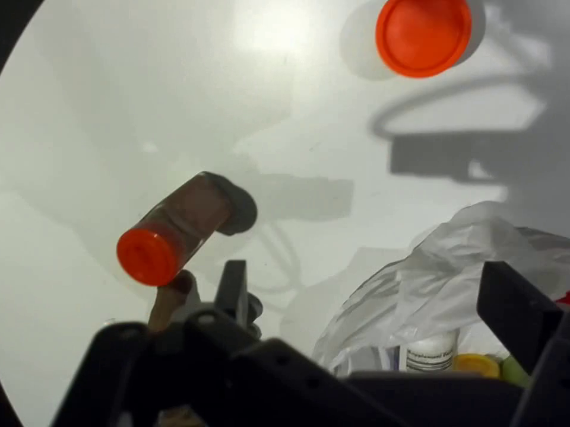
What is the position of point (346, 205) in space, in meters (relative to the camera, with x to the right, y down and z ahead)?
(0.049, -0.006, 0.351)

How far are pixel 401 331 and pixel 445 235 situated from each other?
0.275 ft

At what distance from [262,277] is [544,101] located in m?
0.257

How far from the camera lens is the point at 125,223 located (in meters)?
0.408

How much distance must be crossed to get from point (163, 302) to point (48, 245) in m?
0.148

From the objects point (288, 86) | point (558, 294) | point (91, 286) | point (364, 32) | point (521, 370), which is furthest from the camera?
point (91, 286)

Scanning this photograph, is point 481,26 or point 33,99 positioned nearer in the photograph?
point 481,26

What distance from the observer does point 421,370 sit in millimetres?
344

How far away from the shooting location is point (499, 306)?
146 mm

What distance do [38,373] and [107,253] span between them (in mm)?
227

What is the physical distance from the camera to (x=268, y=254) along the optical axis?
38.6 cm

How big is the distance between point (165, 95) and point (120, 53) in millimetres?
46

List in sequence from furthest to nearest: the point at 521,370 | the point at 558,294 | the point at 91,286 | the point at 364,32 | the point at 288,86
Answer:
the point at 91,286 > the point at 521,370 > the point at 288,86 > the point at 364,32 > the point at 558,294

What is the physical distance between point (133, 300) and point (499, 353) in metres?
0.346

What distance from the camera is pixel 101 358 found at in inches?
3.85

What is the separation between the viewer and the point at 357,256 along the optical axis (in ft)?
1.205

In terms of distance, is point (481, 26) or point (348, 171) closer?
point (481, 26)

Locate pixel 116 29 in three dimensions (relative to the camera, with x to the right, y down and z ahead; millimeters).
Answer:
(-129, -141, 335)

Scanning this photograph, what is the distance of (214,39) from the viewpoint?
0.321m

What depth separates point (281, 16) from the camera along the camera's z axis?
305 millimetres

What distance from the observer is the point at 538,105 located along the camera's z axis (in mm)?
291

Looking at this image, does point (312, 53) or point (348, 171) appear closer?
point (312, 53)

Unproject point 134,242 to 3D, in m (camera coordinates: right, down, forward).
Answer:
(-0.096, 0.018, 0.277)
